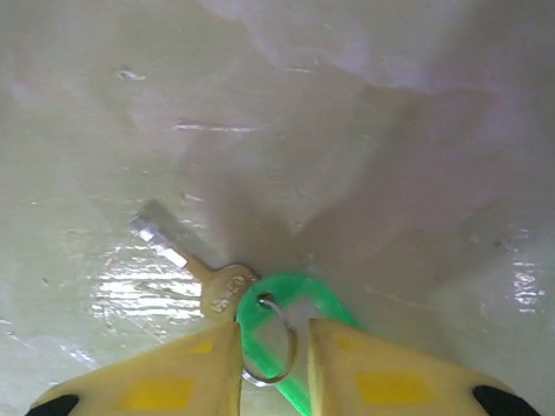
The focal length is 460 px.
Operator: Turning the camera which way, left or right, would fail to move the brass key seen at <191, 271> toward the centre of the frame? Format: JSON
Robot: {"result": "right"}
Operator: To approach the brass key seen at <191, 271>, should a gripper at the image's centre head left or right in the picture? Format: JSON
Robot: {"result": "left"}
